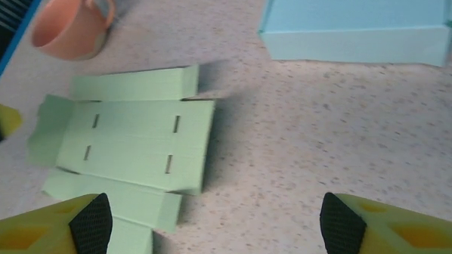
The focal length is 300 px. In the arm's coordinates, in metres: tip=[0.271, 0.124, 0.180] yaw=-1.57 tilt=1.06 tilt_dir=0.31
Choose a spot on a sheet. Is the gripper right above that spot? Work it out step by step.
Sheet: at (139, 140)
Spot straight below the gripper: (324, 242)
Gap right in the picture ≈ -0.199 m
Gap up in the picture ≈ 0.122 m
Picture right, in the arm's axes = (cos(yaw), sin(yaw)) = (cos(-1.57), sin(-1.57)) = (0.001, -1.000)
Picture up, in the arm's axes = (-sin(yaw), cos(yaw)) = (1.000, 0.001)
Move = gap right × picture right + gap up × picture up = -0.199 × (0.001, -1.000) + 0.122 × (1.000, 0.001) = (0.122, 0.199) m
New position = tip + move = (0.271, 0.124) + (0.122, 0.199) = (0.393, 0.323) m
Length of the move = √(0.122² + 0.199²) = 0.233 m
Lined up (within 0.02 m)? 0.233 ≥ 0.02, so no
